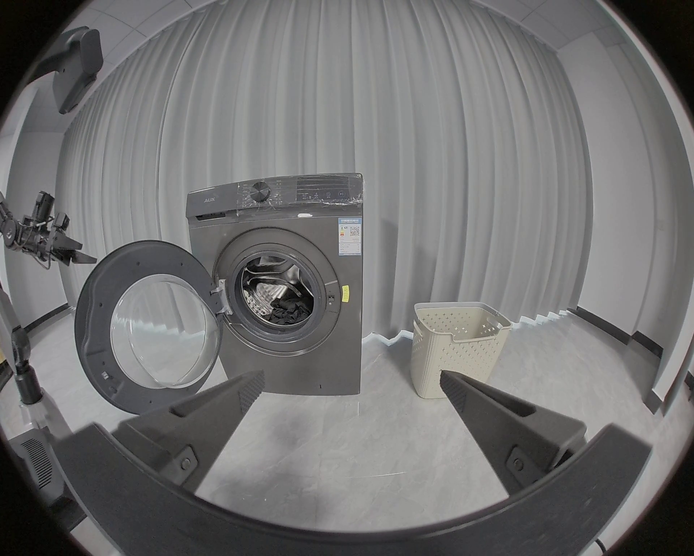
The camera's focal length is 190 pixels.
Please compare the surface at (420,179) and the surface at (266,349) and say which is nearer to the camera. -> the surface at (266,349)
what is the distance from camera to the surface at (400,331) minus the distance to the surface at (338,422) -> 0.544 m
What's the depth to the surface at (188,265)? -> 0.458 m
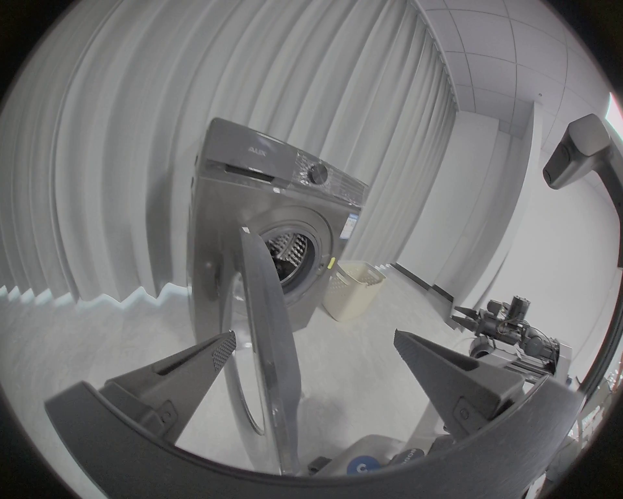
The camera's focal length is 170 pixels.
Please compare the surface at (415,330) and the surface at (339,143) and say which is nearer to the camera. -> the surface at (339,143)
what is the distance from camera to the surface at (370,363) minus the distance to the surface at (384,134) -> -0.226 m
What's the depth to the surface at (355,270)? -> 1.298 m
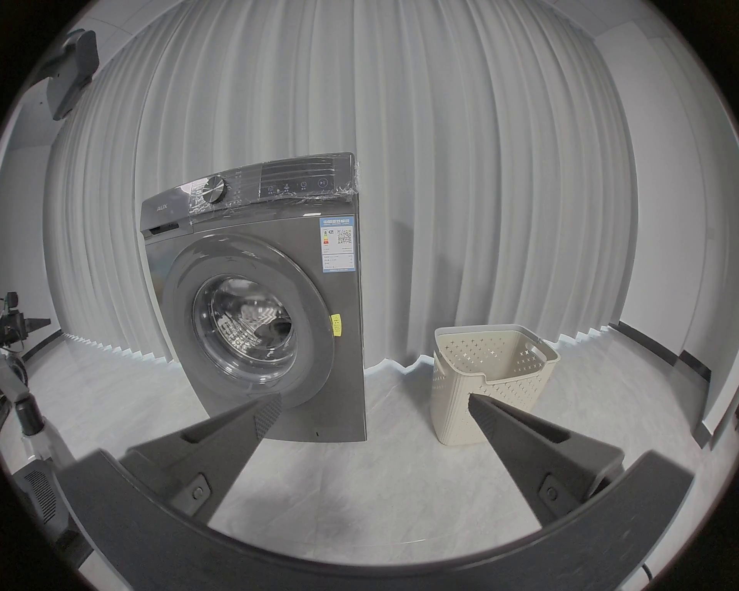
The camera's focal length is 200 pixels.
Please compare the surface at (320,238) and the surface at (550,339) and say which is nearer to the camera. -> the surface at (320,238)
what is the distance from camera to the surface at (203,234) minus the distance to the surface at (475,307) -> -0.542 m
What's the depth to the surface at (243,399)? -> 0.512 m
